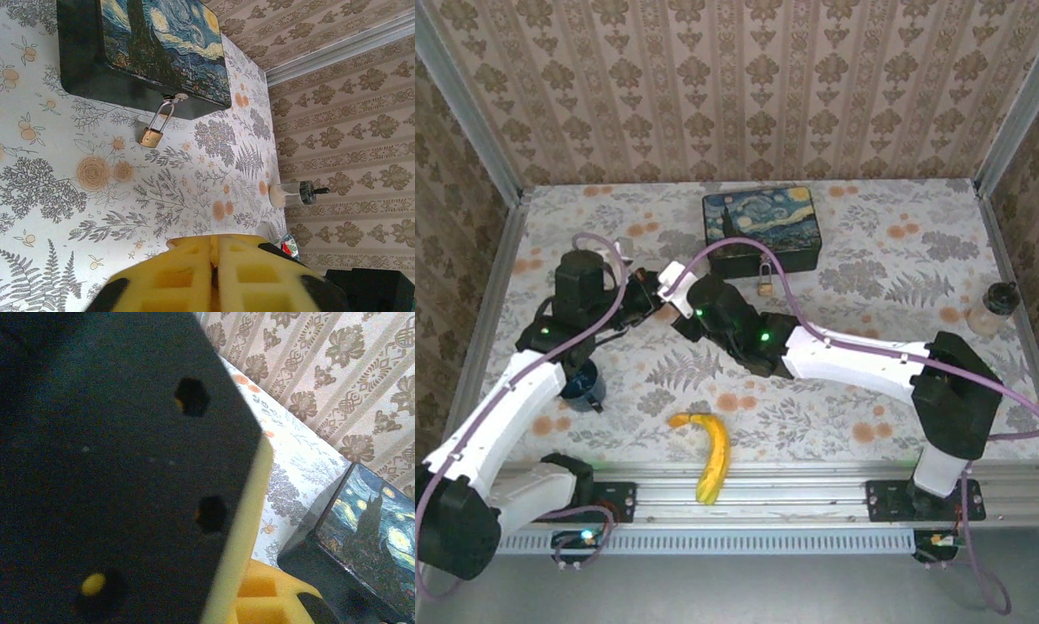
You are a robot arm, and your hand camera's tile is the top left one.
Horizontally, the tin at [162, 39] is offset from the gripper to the left.
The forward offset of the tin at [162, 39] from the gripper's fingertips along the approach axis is 281 mm.
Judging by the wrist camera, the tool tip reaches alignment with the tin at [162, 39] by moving up.
